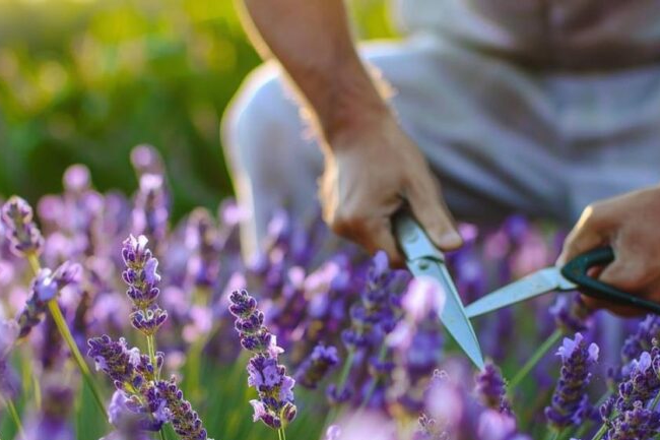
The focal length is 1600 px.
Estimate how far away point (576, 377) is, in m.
0.85
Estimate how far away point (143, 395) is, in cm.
80.2
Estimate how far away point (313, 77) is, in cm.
107.6
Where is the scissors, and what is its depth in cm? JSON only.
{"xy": [516, 289], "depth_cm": 96.8}
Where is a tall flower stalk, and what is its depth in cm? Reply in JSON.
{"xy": [266, 380], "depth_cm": 77.5}
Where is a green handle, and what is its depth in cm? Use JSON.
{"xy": [615, 294], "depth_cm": 95.5}
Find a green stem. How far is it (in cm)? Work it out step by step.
Location: (71, 343)
Edges: (30, 254), (108, 419)
Size in pixels = sqrt((108 - 30)**2 + (419 - 254)**2) = 183 px
True size ~ 10.0 cm
Depth = focal length * true size / size in pixels = 1600 * 10.0 / 183 = 87.4 cm
